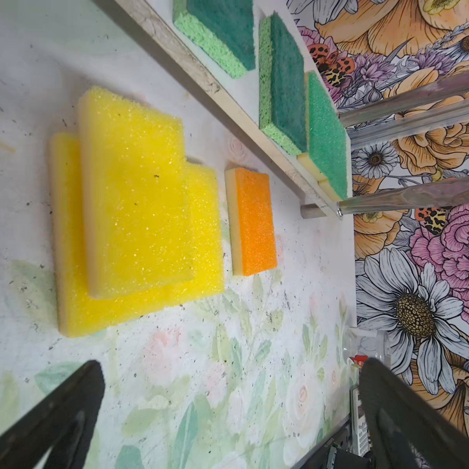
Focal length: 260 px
> If the orange foam sponge seen at (249, 194) slides right in the image, does the sideways gap between it and the yellow sponge seen at (137, 227) get smaller?
no
> In a frame centered on the yellow sponge seen at (137, 227) with image x pointing right, is the x coordinate of the orange foam sponge seen at (249, 194) positive or negative?
positive
> To get the yellow sponge seen at (137, 227) sharp after focusing on the orange foam sponge seen at (249, 194), would the focus have to move farther out?
no
